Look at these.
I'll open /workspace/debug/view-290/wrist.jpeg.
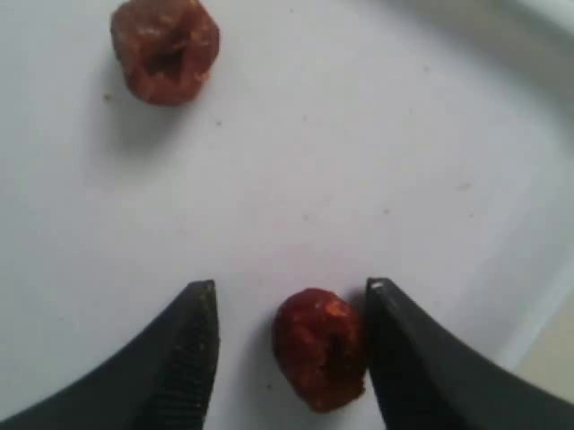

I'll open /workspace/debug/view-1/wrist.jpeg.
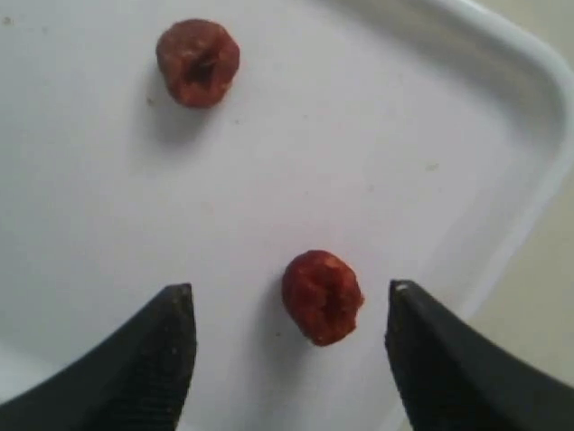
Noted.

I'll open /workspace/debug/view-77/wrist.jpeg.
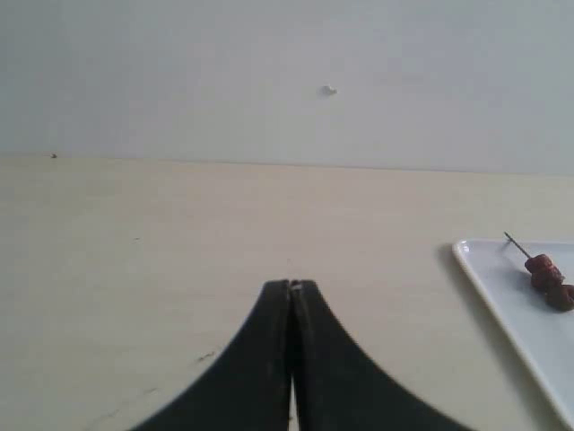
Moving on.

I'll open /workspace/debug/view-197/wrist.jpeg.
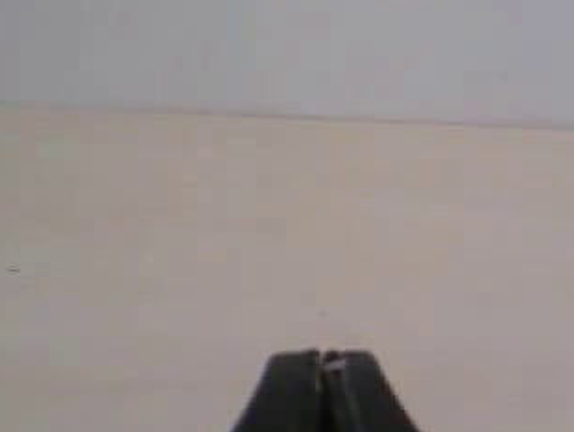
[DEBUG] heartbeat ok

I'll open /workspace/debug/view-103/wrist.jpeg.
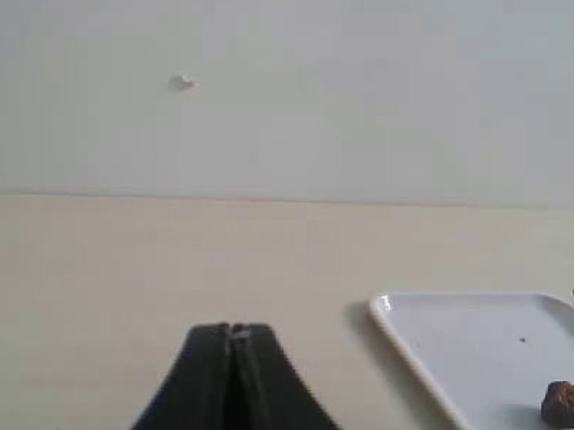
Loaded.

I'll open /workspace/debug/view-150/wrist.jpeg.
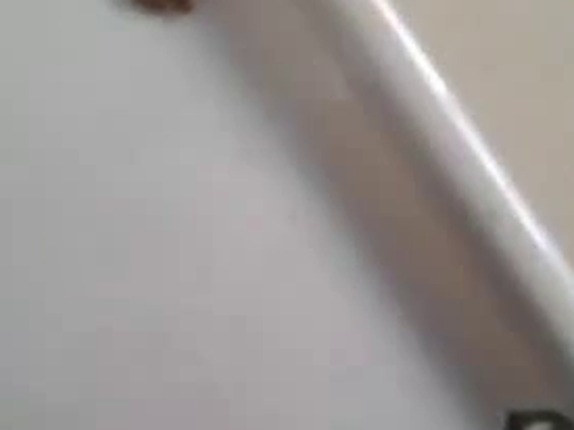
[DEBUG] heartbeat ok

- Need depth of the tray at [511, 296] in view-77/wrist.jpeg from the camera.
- About 19 inches.
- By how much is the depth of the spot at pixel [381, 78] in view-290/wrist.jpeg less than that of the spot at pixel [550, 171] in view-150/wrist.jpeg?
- 1 inch.
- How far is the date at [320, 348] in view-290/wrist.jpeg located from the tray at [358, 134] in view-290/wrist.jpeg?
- About 2 inches.
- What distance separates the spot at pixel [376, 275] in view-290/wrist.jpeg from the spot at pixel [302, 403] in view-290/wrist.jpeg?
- About 2 inches.
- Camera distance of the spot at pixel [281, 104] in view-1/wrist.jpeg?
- About 6 inches.
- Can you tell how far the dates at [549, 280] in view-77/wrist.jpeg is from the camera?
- About 19 inches.
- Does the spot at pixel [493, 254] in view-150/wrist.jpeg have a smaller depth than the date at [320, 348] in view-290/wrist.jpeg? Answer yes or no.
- No.
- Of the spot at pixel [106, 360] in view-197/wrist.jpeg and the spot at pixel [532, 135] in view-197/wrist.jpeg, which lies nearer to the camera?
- The spot at pixel [106, 360] in view-197/wrist.jpeg.
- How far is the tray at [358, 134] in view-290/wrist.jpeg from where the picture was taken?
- About 5 inches.
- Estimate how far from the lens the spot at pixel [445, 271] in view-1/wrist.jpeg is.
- About 6 inches.
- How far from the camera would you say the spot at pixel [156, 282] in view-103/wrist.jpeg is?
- About 22 inches.
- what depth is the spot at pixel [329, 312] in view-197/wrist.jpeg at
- About 20 inches.
